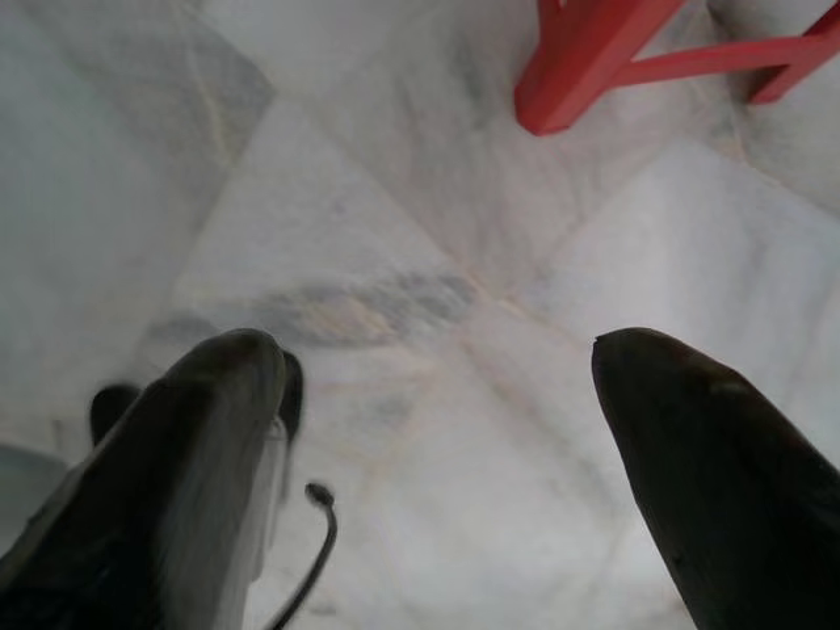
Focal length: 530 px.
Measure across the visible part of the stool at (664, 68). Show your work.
Physical size ~ 31.9 cm
Opposite edges: (524, 68), (818, 68)
Size in the image = 818 - 524 = 294 px
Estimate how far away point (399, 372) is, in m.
0.638
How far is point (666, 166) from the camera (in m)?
0.649
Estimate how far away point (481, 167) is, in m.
0.636
